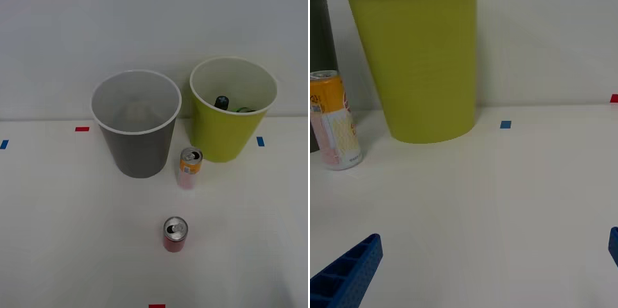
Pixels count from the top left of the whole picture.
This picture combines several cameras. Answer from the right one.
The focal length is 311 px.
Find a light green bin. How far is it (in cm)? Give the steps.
Position in the image: (422, 65)
Opposite edges: (370, 69), (476, 63)
Size in pixels = √((476 - 370)² + (69 - 63)²) = 106 px
Physical size ≈ 16.7 cm
Depth = focal length · physical size / size in pixels = 311 · 16.7 / 106 = 49.0 cm
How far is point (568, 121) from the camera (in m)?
0.568
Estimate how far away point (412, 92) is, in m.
0.467
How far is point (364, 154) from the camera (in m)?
0.487
